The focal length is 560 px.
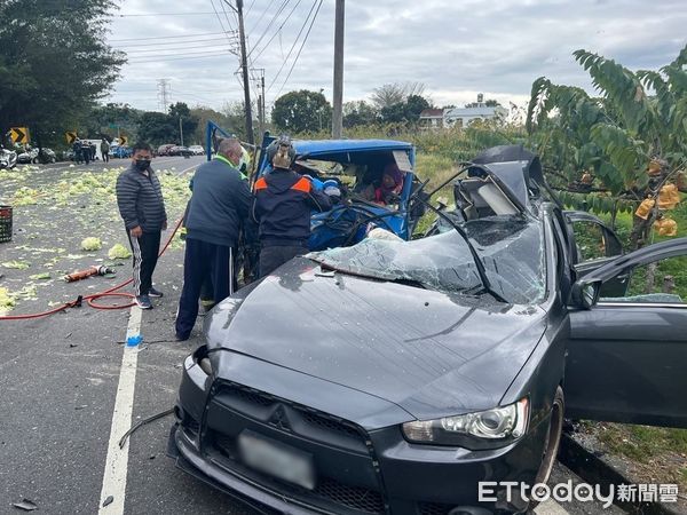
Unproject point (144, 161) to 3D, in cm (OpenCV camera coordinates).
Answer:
(-222, -107, 622)

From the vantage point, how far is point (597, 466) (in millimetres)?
3514

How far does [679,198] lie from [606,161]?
81cm

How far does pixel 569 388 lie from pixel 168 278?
5.87 m

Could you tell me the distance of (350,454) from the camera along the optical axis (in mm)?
2289

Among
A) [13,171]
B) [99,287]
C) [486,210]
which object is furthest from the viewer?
[13,171]

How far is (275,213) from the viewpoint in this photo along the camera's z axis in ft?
16.3

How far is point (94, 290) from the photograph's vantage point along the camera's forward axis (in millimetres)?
7180

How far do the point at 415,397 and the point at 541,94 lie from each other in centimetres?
508

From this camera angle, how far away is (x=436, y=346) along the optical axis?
8.64 ft

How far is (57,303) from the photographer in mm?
6520

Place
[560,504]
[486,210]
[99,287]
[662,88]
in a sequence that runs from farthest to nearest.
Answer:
1. [99,287]
2. [662,88]
3. [486,210]
4. [560,504]

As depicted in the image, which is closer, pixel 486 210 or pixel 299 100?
pixel 486 210

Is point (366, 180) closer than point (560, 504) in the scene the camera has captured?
No

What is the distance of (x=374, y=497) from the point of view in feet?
7.66

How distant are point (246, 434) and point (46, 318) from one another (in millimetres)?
4435

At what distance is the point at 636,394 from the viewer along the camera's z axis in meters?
3.37

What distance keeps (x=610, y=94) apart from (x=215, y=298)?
4.43m

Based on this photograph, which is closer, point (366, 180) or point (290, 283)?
point (290, 283)

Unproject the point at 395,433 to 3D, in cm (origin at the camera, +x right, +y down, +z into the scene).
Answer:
(21, 72, 228)

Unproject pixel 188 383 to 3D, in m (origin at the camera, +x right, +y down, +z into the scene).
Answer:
(-0.81, 0.66, 2.90)

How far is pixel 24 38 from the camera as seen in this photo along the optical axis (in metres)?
36.8

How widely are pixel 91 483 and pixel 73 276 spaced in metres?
5.10
